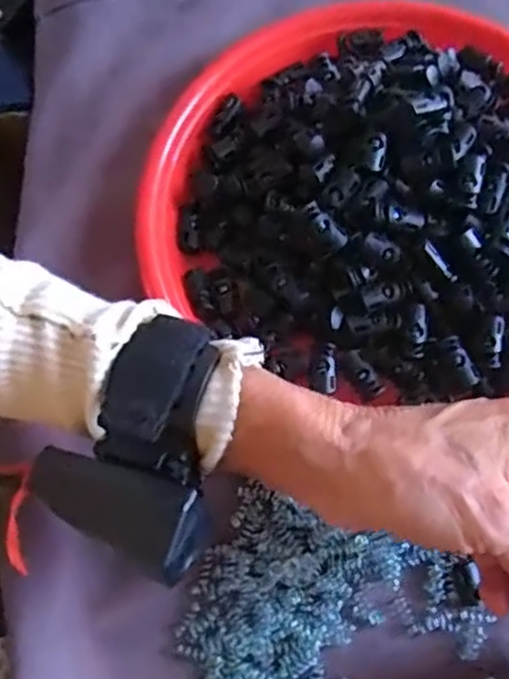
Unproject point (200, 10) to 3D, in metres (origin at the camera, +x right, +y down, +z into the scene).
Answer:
(-0.034, -0.208, 0.435)

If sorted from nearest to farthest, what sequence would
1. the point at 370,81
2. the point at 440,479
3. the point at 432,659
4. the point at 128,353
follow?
the point at 440,479
the point at 128,353
the point at 432,659
the point at 370,81

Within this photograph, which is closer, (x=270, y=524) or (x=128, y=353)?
(x=128, y=353)

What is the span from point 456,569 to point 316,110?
24.1 cm

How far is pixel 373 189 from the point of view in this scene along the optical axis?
34.2 cm

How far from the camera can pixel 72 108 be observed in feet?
1.396

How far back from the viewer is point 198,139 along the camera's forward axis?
1.278 feet

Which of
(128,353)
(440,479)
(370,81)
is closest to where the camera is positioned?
(440,479)

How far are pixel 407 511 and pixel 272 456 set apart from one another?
53 millimetres

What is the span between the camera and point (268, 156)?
1.193ft

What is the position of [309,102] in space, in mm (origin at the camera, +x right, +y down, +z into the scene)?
(30, -125, 358)

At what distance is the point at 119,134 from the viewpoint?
0.416m

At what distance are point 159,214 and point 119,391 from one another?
150 millimetres

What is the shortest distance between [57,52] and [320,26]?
0.170 meters

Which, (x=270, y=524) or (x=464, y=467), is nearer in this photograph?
(x=464, y=467)

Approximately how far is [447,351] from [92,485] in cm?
18.0

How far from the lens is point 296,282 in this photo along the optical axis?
1.144 ft

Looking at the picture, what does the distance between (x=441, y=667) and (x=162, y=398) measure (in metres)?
0.190

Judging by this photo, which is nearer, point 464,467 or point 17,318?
point 464,467

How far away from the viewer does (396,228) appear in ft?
1.116

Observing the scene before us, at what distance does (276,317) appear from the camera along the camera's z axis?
0.354m

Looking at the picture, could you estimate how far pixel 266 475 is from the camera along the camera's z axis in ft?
0.854

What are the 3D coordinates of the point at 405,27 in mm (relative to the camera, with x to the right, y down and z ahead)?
(88, -182, 390)
